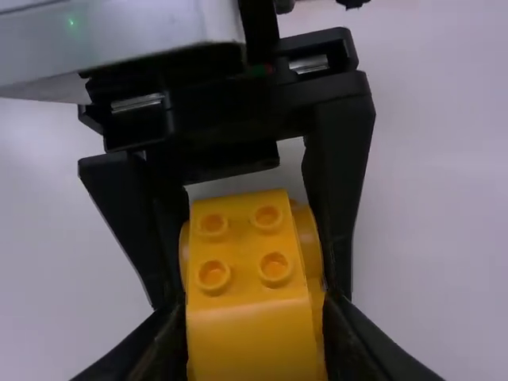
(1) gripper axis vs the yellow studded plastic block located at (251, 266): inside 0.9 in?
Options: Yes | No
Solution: Yes
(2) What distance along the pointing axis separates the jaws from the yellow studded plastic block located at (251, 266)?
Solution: 0.3 in.
